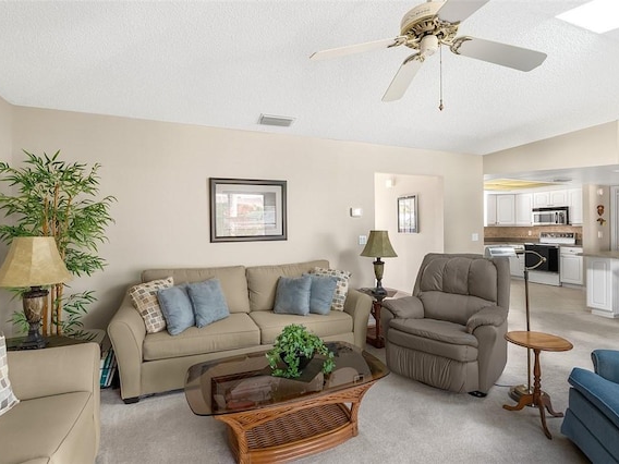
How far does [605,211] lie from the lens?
22.5ft

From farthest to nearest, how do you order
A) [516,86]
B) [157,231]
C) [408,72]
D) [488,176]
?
[488,176] > [157,231] > [516,86] > [408,72]

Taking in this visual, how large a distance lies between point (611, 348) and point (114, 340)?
16.0 feet

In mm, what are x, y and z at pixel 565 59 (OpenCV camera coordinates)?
(1959, -1323, 2578)

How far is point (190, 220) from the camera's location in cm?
382

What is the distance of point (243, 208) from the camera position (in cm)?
407

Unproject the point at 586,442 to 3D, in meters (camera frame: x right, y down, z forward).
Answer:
(1.54, 1.17, 1.87)

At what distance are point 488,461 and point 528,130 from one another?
3837mm

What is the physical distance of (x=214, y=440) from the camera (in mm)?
2248

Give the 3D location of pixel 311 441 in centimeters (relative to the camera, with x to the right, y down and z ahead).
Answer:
(1, 125, 206)

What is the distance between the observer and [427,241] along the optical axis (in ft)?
18.7

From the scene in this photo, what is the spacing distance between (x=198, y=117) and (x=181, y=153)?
448 millimetres

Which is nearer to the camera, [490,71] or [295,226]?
[490,71]

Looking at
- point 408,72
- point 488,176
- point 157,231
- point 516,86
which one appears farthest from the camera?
point 488,176

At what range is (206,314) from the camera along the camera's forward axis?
3.14m

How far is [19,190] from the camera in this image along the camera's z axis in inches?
126

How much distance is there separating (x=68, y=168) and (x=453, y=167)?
4987mm

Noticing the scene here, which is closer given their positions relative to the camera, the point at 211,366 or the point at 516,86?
the point at 211,366

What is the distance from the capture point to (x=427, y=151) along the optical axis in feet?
16.9

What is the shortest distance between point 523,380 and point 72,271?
4.04 m

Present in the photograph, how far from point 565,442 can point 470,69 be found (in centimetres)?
272

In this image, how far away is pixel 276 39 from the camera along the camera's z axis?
90.0 inches

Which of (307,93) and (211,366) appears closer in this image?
(211,366)
